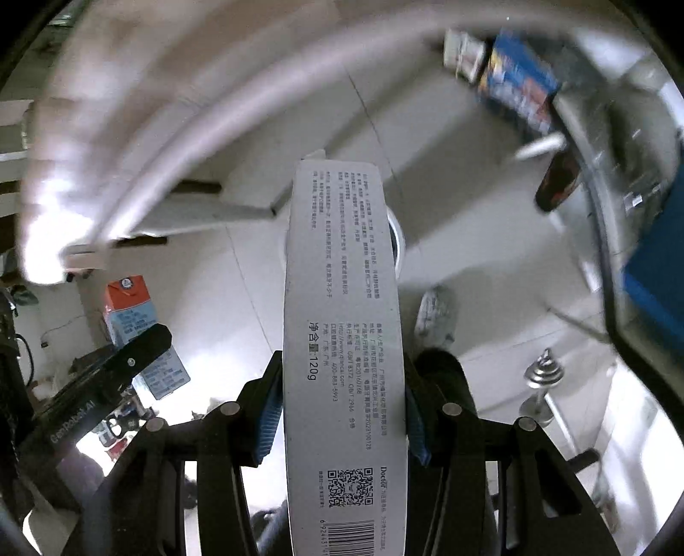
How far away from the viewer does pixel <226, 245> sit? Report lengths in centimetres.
Measured from the camera, pixel <226, 245> is 91 centimetres away.
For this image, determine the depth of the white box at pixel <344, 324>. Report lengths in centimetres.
The distance between the lens and the white box at pixel <344, 324> is 10 centimetres.
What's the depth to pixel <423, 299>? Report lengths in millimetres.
Pixel <423, 299> sits 737 millimetres from the camera.
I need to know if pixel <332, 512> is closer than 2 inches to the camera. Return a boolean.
false
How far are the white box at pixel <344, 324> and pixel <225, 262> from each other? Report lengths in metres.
distance from the white box at pixel <344, 324> to pixel <225, 262> is roughly 0.94 metres
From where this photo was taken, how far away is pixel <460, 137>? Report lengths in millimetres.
Pixel <460, 137> is at a depth of 621 millimetres.
